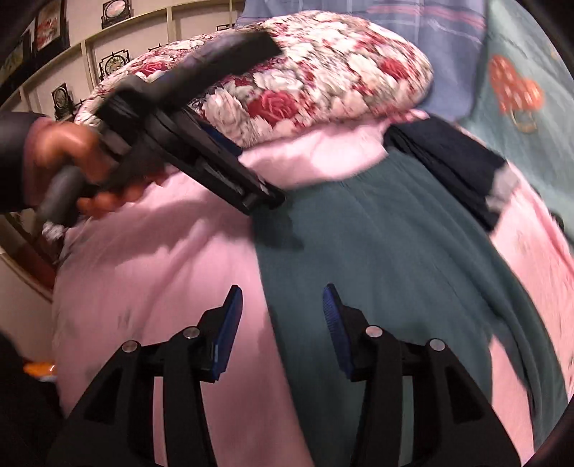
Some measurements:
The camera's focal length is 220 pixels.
Question: Depth-wise, the floral pillow at x=315, y=76 or the surface at x=130, y=114: which comes first?
Answer: the surface at x=130, y=114

Question: Length of the straight line joining the folded dark garment at x=451, y=165 and the floral pillow at x=315, y=76? Roughly is fine.
Answer: approx. 9 inches

Question: Please tell me the depth of the folded dark garment at x=451, y=165 as seen from the camera. Roughly is fine.
Answer: approx. 8 inches

